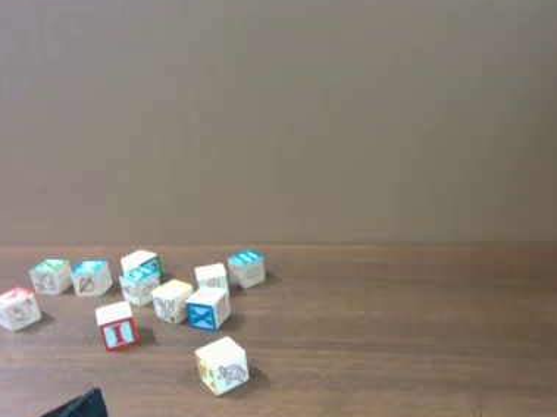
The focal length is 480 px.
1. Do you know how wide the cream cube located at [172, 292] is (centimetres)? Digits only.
3.5
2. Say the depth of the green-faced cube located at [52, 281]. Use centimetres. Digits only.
53.3
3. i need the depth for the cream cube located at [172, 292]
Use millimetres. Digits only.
472
